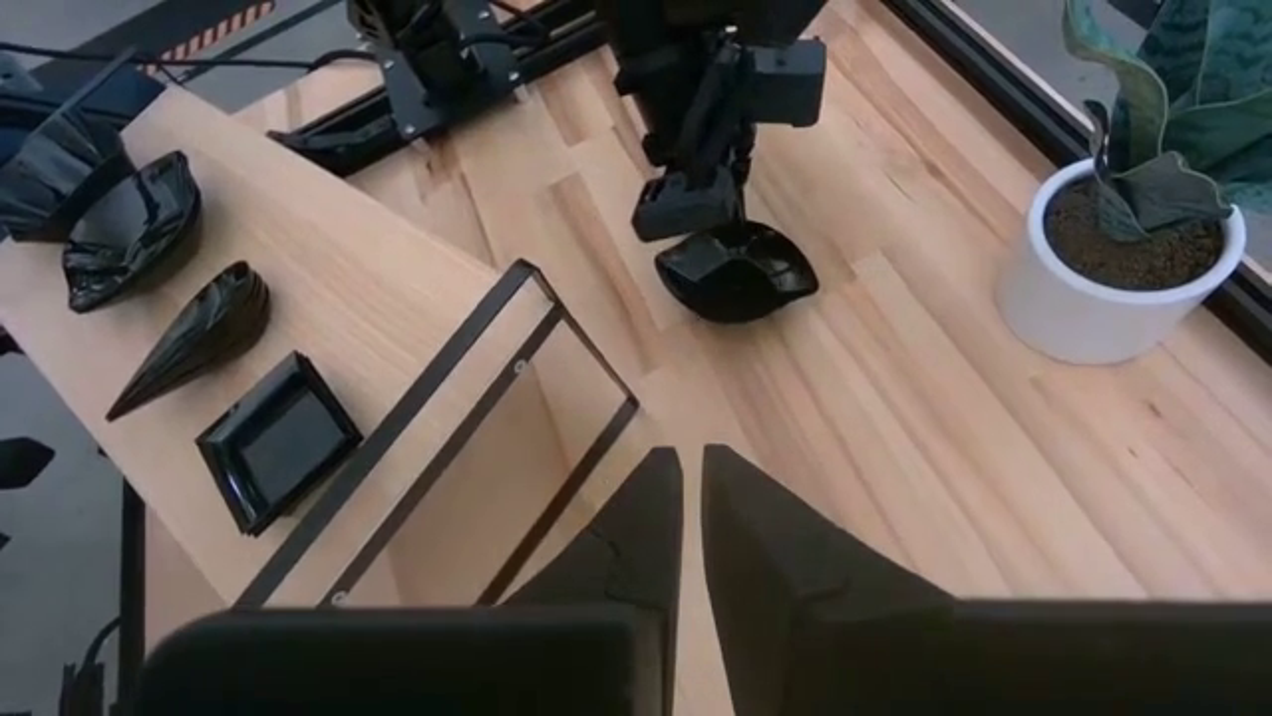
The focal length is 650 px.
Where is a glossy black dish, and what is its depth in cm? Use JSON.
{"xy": [285, 436], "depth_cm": 30.0}
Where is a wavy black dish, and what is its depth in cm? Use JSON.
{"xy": [213, 331], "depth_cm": 32.6}
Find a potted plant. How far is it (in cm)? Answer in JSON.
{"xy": [1133, 249], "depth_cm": 32.8}
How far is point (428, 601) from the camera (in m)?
0.414
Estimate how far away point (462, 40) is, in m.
0.571
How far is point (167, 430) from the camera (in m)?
0.329
